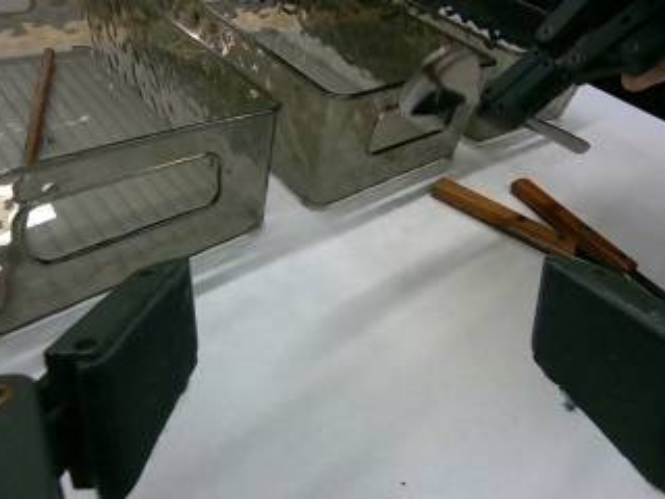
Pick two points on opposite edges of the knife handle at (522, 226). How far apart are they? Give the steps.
Real size ≈ 9.8 cm
Opposite edges: (434, 185), (575, 252)
Size in pixels = √((575 − 434)² + (252 − 185)²) = 156 px
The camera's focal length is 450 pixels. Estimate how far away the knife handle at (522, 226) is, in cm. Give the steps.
Distance = focal length × real size ÷ size in pixels = 450 × 9.8 ÷ 156 = 28.3 cm
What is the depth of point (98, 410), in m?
0.063
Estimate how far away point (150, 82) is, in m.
0.308
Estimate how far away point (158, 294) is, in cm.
8.2
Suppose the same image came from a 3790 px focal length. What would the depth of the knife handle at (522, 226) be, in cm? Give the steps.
Distance = focal length × real size ÷ size in pixels = 3790 × 9.8 ÷ 156 = 238.1 cm
